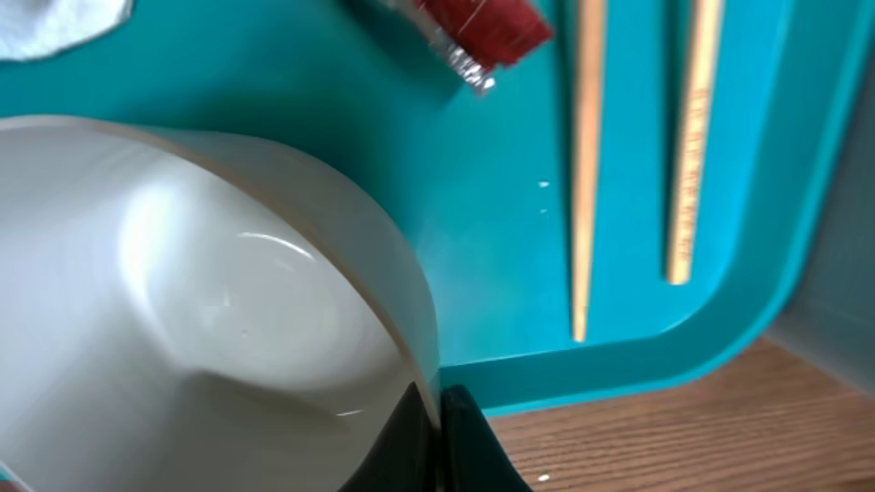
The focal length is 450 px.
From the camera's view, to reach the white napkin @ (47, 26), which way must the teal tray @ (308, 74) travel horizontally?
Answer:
Left.
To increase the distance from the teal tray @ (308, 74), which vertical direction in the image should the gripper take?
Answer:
Down.
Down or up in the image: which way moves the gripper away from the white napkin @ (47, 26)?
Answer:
Down.
